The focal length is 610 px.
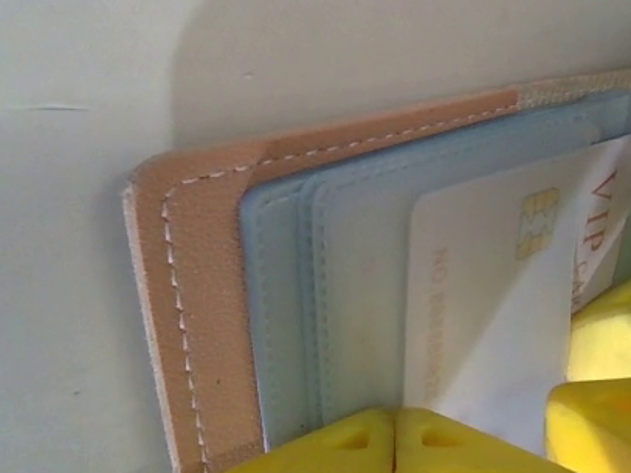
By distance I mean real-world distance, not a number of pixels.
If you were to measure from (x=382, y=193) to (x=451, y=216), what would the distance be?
1.2cm

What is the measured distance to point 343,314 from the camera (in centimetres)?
8.1

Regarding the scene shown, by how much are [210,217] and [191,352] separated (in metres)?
0.016

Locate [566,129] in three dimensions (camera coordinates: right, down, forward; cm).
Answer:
(3.8, -1.6, 8.9)

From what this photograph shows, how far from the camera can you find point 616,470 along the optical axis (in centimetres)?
8.1

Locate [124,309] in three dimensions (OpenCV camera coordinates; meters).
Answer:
(-0.021, 0.008, 0.073)

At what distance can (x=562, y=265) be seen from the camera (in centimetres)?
10.0

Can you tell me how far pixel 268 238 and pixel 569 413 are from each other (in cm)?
5.4

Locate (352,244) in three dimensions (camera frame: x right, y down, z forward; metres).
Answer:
(0.005, 0.001, 0.078)

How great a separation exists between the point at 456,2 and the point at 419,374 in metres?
0.054

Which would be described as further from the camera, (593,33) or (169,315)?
(593,33)

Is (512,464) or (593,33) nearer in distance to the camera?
(512,464)

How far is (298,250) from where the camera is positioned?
74mm

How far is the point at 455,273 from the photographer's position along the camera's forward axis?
88mm

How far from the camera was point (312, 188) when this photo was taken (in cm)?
7.2

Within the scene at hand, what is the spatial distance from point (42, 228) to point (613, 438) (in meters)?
0.075

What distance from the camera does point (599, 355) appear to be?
0.358 feet

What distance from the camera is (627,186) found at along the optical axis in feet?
0.339

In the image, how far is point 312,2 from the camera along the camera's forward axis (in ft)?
0.228
